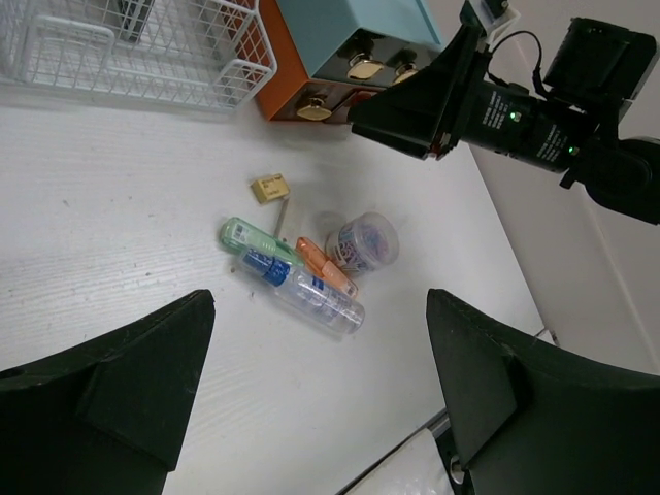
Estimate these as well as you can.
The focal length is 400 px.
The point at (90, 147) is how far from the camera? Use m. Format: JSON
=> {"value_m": 0.304}
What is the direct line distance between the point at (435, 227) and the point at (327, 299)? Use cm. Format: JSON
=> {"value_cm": 28.2}
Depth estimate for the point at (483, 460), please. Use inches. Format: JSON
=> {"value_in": 3.7}
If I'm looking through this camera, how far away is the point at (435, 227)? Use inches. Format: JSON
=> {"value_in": 23.2}
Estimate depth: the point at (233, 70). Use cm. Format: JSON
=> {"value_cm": 41.8}
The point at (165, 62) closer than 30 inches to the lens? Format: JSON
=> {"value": true}
